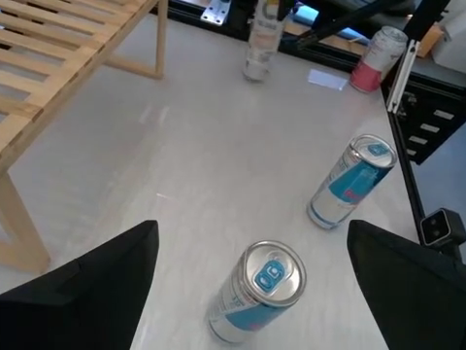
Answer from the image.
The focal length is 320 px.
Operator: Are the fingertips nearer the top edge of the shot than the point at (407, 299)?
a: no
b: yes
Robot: b
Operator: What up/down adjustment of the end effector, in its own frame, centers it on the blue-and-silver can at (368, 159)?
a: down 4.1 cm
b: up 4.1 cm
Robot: a
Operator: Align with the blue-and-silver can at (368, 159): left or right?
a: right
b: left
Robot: a
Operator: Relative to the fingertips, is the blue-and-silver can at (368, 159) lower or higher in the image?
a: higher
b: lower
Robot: a
